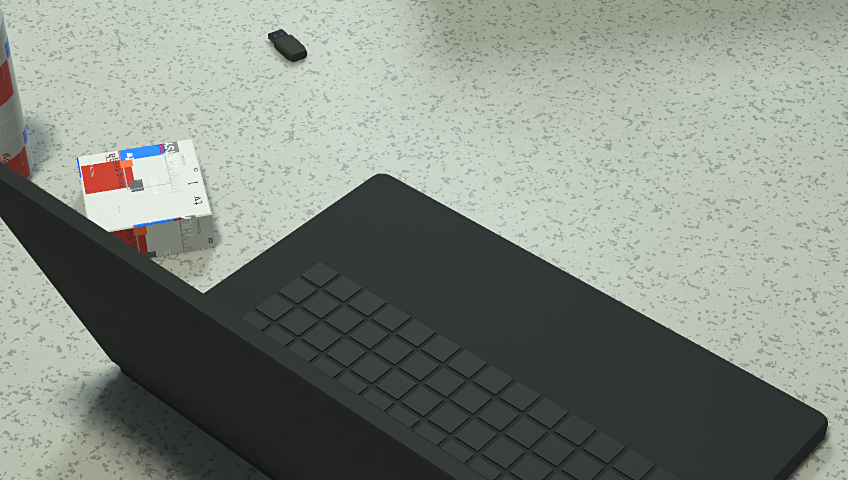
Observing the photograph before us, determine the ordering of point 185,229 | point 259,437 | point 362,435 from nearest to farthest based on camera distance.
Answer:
point 362,435 → point 259,437 → point 185,229

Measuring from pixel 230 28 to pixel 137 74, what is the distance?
0.276 ft

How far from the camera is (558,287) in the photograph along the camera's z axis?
953 millimetres

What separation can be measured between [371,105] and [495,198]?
0.427 ft

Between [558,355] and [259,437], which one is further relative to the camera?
[558,355]

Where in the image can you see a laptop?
(414,351)

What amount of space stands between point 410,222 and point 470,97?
6.08 inches

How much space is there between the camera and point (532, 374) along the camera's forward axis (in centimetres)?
89.9

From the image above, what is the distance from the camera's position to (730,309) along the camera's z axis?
956mm

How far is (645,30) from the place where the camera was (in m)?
1.182

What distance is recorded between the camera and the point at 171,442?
0.877m

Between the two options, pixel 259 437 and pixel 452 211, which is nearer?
pixel 259 437

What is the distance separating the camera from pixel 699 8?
1204 millimetres

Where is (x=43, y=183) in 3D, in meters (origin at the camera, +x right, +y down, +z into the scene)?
(-0.247, -0.037, 1.047)

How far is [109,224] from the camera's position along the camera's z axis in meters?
0.974

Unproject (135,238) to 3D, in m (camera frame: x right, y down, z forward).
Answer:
(-0.175, -0.001, 0.978)

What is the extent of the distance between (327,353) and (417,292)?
72 millimetres

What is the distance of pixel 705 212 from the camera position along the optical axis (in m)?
1.024
